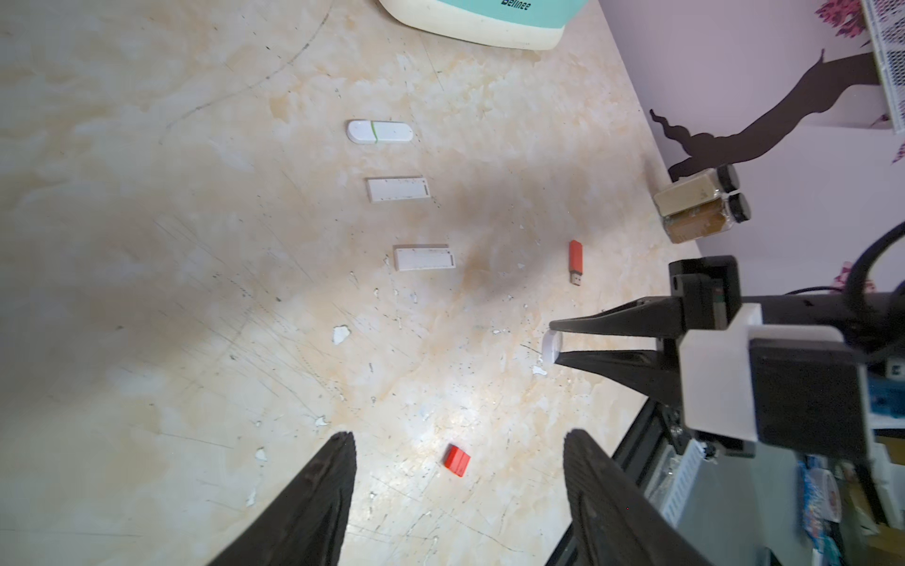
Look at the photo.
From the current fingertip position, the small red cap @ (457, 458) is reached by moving 0 cm to the right, 15 cm down and 10 cm forward.
